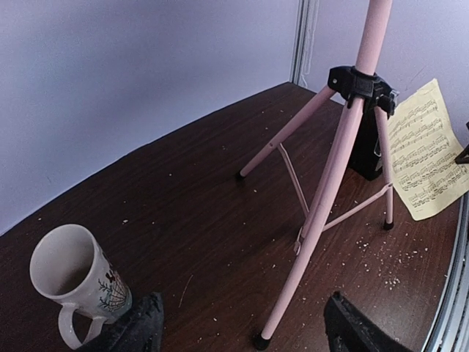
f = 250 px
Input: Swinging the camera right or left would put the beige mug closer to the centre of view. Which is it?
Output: left
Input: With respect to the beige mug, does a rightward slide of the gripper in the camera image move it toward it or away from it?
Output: away from it
